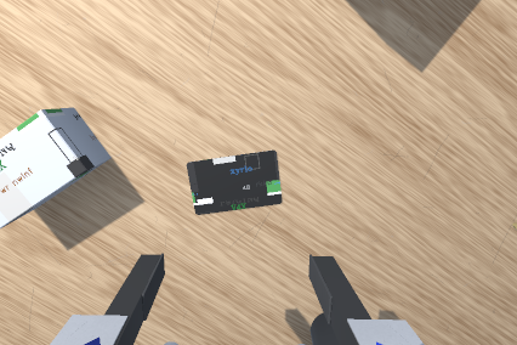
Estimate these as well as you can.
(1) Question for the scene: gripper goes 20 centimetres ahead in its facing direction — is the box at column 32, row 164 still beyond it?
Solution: no
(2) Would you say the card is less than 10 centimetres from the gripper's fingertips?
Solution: no
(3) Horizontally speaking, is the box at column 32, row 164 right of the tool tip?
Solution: no
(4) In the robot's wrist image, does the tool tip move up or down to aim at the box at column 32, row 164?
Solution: up
